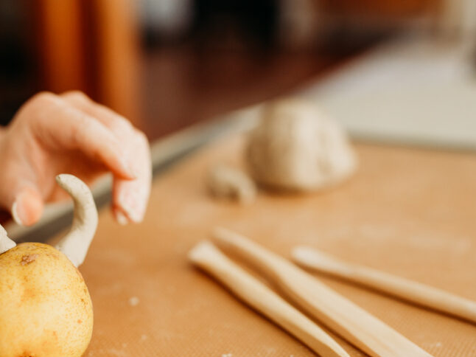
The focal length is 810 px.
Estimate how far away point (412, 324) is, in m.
0.367
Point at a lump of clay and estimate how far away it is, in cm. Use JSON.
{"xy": [298, 148], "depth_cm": 52.2}
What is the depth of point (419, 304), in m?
0.380
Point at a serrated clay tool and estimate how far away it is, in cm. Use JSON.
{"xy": [330, 307], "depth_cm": 37.0}
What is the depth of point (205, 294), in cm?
39.9
